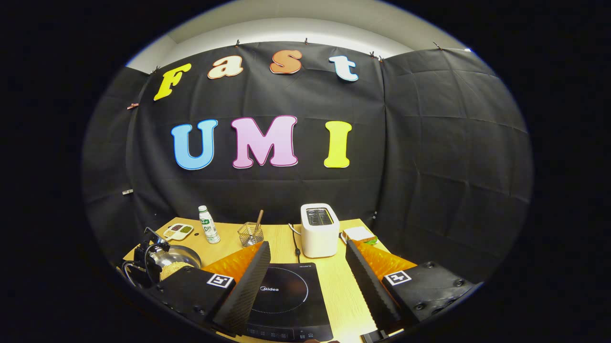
<question>What's the camera depth reading for the surface at 311,95? Report lengths in centimeters. Digits only.</question>
<answer>79.3</answer>
<question>Compute the depth of the surface at 407,253 in camera coordinates. Report lengths in centimeters. Digits only.</question>
<answer>69.8</answer>
<question>What's the distance to the surface at 214,132 from the camera position? Report lengths in centimeters. Digits only.</question>
<answer>73.2</answer>
<question>Where along the depth axis is the surface at 339,130, counting from the camera? Report lengths in centimeters. Digits only.</question>
<answer>86.2</answer>
<question>the depth at the surface at 395,186? Report lengths in centimeters. Digits only.</question>
<answer>87.2</answer>
<question>The surface at 192,97 — depth? Report lengths in centimeters. Digits only.</question>
<answer>63.5</answer>
<question>The surface at 276,97 is how far from the camera? Report lengths in centimeters. Digits only.</question>
<answer>76.2</answer>
